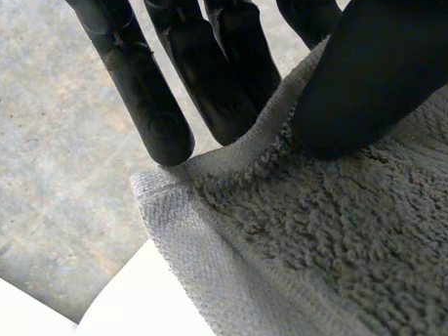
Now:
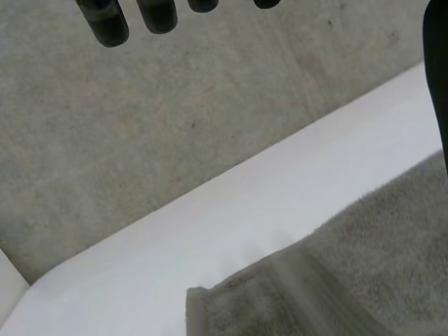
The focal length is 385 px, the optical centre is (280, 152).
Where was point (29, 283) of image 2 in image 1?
[76, 322]
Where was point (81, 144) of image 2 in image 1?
[75, 151]
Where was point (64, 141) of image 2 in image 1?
[55, 153]
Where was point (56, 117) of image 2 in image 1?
[35, 129]
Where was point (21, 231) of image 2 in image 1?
[46, 269]
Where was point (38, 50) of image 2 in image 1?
out of view
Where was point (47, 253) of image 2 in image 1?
[83, 283]
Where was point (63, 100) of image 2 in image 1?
[36, 106]
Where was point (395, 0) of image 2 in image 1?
out of view
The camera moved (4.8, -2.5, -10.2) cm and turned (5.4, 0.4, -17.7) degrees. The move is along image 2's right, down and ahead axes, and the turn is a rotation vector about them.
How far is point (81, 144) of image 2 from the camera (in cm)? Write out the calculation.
Same point in image 1: (75, 151)
Lens distortion: small
Without the rotation = (75, 151) rotated by (-5.4, -0.4, 17.7) degrees = (77, 124)
Parallax in y = 124 − 144 = -20 px
Pixels from centre = 124 − 152 = -28 px
Depth = (focal length × move down − pixels from centre × move ahead) ÷ parallax = (385 × (-2.5) − (-28) × (-10.2)) ÷ (-20) = (-962.5 − 285.6) ÷ (-20) = -1248.1 ÷ (-20) = 62.4 cm
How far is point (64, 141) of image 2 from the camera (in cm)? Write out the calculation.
Same point in image 1: (55, 153)
Lens distortion: small
Without the rotation = (55, 153) rotated by (-5.4, -0.4, 17.7) degrees = (57, 120)
Parallax in y = 120 − 141 = -21 px
Pixels from centre = 120 − 152 = -32 px
Depth = (focal length × move down − pixels from centre × move ahead) ÷ parallax = (385 × (-2.5) − (-32) × (-10.2)) ÷ (-21) = (-962.5 − 326.4) ÷ (-21) = -1288.9 ÷ (-21) = 61.4 cm
